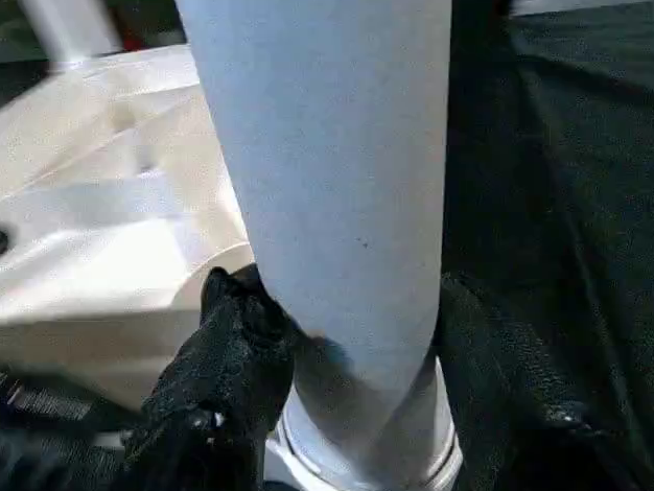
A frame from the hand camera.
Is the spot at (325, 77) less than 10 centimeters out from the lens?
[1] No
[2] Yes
2
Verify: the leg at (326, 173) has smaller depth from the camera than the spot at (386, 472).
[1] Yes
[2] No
1
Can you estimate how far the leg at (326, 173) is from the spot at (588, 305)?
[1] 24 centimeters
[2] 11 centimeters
1
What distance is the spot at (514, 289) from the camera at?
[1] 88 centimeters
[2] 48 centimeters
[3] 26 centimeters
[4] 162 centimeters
3
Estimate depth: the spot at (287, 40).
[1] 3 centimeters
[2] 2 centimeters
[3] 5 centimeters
3
